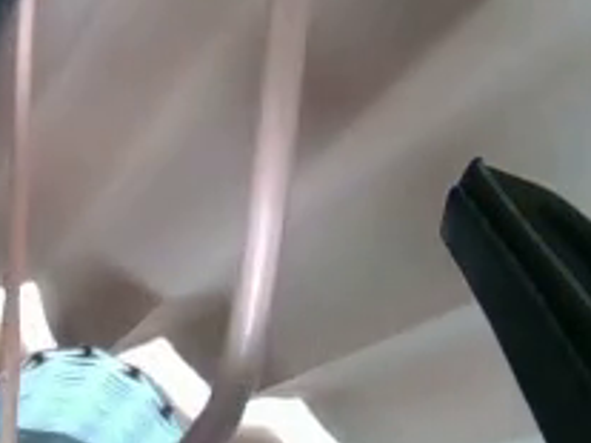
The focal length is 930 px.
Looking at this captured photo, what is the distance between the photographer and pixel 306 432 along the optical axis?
1174 mm

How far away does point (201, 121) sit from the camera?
24.96 inches

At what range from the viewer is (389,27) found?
0.518m

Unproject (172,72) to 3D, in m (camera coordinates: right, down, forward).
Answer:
(-0.077, -0.093, 0.586)

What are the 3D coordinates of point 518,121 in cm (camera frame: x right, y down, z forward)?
(12.4, -5.8, 58.9)

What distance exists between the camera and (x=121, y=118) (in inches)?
25.25

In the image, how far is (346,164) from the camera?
666 mm

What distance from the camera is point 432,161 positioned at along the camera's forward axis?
64.7 cm

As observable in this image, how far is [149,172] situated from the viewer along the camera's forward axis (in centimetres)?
71.2

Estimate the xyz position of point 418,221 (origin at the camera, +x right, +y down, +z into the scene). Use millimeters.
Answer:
(85, 0, 725)

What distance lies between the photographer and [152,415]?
64.5cm

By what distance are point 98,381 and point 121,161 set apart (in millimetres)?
170

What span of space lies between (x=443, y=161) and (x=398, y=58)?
122mm

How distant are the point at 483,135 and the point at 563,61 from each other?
0.286 ft

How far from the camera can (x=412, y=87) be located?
0.570 metres
